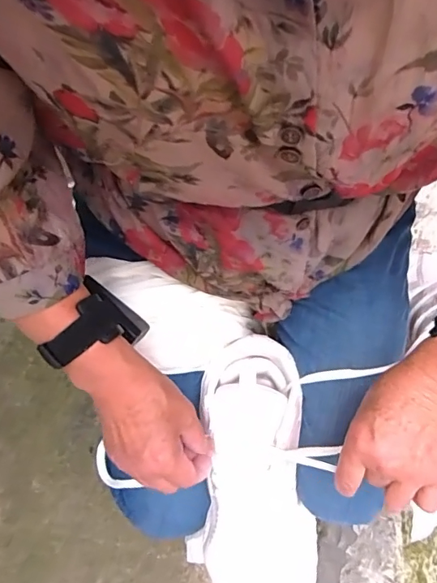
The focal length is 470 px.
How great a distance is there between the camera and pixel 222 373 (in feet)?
1.567

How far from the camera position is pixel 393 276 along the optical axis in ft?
1.502

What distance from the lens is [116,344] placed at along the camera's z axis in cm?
34.6

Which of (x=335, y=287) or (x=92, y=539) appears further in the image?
(x=92, y=539)

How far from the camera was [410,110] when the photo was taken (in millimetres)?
214

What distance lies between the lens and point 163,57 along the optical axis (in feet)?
0.661

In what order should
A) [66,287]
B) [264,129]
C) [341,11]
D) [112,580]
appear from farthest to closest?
[112,580]
[66,287]
[264,129]
[341,11]

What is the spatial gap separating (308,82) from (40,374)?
2.709ft

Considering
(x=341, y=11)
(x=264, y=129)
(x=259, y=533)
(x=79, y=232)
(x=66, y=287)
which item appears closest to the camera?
(x=341, y=11)

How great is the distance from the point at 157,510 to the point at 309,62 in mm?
408

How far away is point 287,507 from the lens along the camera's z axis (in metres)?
0.461

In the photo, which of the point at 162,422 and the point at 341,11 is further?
the point at 162,422

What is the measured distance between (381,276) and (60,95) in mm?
332

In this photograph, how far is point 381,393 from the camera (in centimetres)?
33.4

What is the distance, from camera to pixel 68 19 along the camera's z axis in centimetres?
18.8

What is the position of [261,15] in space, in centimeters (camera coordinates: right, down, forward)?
(1.8, -11.0, 18.9)

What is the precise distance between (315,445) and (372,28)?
1.132ft

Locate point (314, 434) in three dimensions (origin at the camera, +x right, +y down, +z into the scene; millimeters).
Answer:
(92, 135, 430)

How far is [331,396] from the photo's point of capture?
0.434 metres

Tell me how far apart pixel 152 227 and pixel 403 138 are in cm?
21.7

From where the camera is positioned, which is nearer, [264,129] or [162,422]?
[264,129]

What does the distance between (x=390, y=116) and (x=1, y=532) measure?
0.927m

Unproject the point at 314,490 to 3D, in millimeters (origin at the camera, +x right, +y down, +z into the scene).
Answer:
(95, 193, 443)
